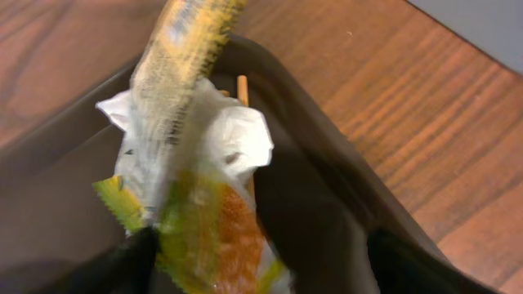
left or right of the gripper, the yellow-green wrapper near 196,207?
Left
